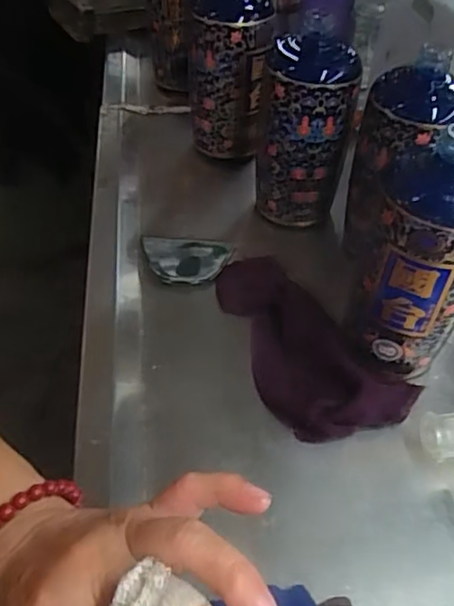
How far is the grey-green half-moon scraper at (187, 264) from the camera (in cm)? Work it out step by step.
Opposite edges: (141, 247), (233, 253)
Actual size ~ 8.1 cm
Apparent size = sqrt((233 - 141)**2 + (253 - 247)**2) = 92 px
Focal length ~ 590 px
Depth = focal length * actual size / apparent size = 590 * 8.1 / 92 = 51.9 cm
